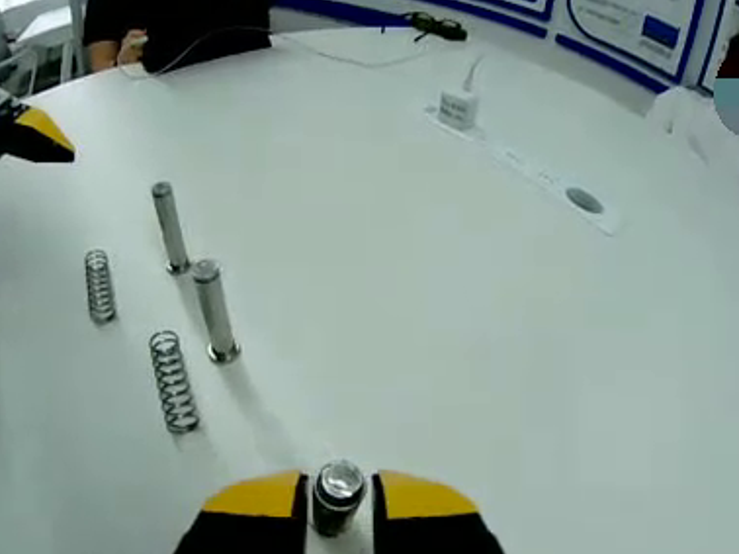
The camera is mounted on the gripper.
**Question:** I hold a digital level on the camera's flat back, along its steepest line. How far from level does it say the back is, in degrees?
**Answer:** 46 deg.

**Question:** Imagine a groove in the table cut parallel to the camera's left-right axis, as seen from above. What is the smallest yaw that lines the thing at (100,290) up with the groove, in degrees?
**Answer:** 57 deg.

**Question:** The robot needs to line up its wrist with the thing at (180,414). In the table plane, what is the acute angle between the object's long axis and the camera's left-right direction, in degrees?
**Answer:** 61 deg.

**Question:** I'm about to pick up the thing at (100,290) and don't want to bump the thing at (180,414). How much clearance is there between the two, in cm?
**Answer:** 3 cm.

